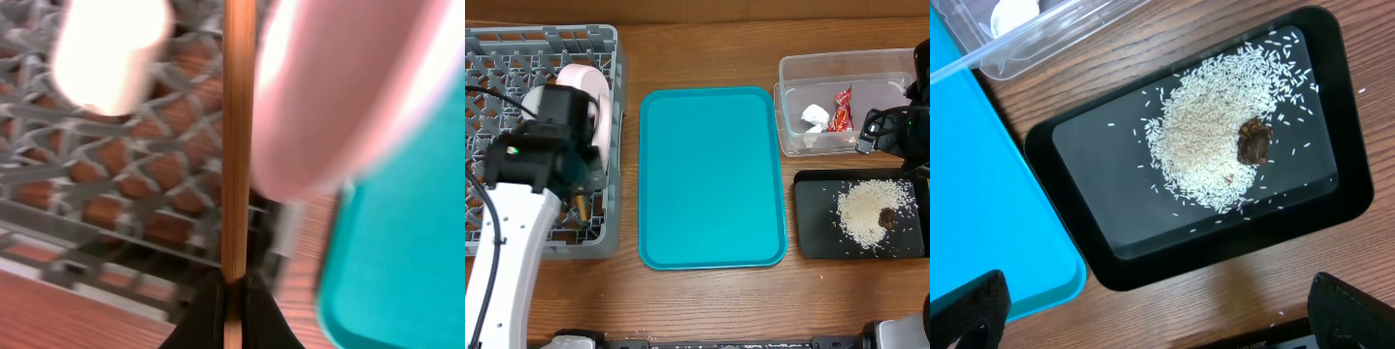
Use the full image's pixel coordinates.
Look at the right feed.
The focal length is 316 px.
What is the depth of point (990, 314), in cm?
8.6
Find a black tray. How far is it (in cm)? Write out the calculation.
Location: (1092, 154)
Edge pixels: (1066, 225), (1354, 101)
Size in pixels = √((1354 − 1066)² + (225 − 101)²) = 314 px
Physical size ≈ 28.4 cm
Depth = focal length × physical size / size in pixels = 316 × 28.4 / 314 = 28.6 cm
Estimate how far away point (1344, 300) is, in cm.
7.7
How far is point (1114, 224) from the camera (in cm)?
34.1
